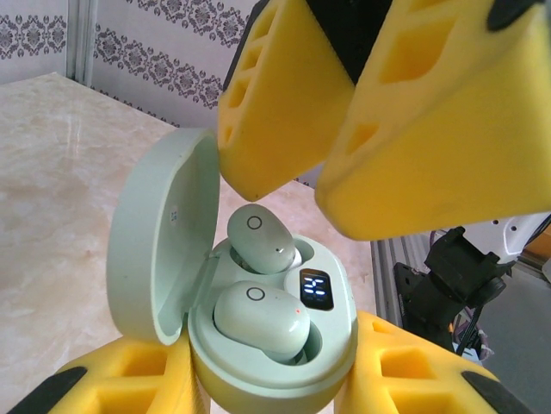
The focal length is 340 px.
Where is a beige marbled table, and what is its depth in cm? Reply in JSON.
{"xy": [52, 172], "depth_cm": 45.2}
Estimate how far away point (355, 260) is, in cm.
55.2
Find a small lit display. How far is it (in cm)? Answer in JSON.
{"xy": [316, 289], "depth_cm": 9.0}
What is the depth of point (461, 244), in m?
0.412
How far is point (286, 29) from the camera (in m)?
0.099
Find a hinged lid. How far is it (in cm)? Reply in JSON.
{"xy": [156, 234], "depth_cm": 6.2}
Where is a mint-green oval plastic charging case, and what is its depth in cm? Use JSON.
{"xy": [259, 372], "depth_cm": 6.8}
